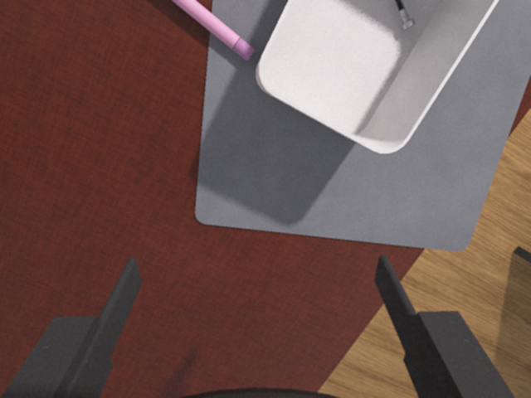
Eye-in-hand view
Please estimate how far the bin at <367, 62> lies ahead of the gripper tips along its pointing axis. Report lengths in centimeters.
Estimated 16.8 cm.
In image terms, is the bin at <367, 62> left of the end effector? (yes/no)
no
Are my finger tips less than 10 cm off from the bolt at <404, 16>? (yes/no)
no
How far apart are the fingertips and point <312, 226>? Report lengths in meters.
roughly 0.169 m
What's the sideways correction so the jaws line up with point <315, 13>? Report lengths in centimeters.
4.4 cm right, more or less.
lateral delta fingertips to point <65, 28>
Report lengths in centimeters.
About 14.5 cm left, I think.
